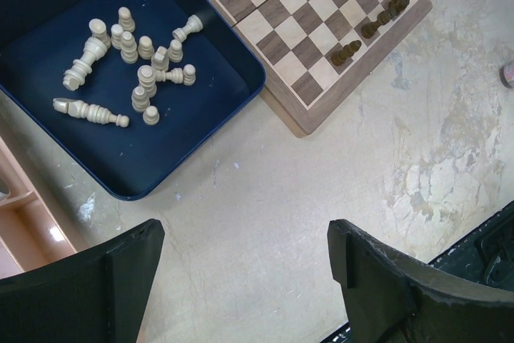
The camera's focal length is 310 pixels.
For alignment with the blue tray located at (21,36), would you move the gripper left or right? left
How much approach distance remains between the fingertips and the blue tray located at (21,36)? 20.1 centimeters
